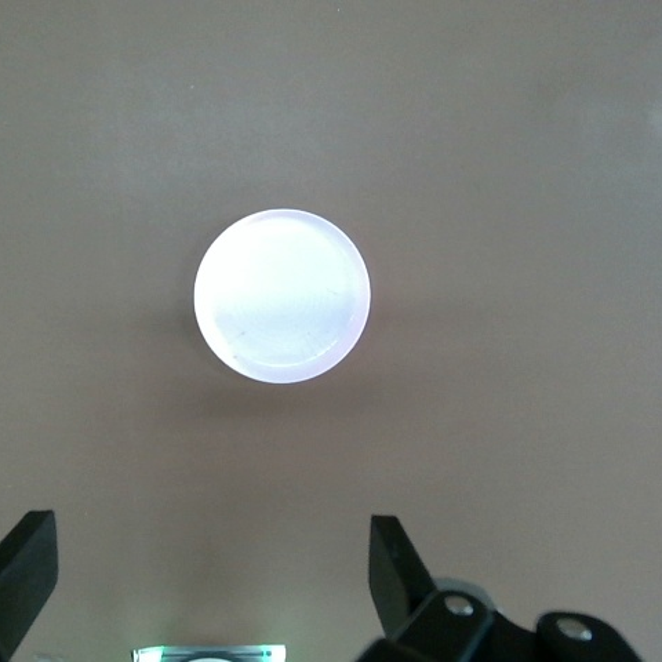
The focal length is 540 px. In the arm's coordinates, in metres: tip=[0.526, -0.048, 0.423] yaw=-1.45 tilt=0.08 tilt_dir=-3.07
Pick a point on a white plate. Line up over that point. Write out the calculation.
White plate: at (282, 286)
Where the gripper would land: (240, 313)
Offset right in the picture: about 0.045 m
Offset up in the picture: about 0.028 m
Picture right, in the arm's axes = (cos(yaw), sin(yaw)) = (cos(-1.45), sin(-1.45)) = (0.121, -0.993)
Picture up, in the arm's axes = (-sin(yaw), cos(yaw)) = (0.993, 0.121)
Move = offset right * picture right + offset up * picture up = 0.045 * (0.121, -0.993) + 0.028 * (0.993, 0.121) = (0.033, -0.041) m
Goal = tip + move = (0.526, -0.048) + (0.033, -0.041) = (0.559, -0.089) m
Distance to move = sqrt(0.033^2 + (-0.041)^2) = 0.053 m
Lined up before moving (within 0.02 m)? 0.053 >= 0.02, so no
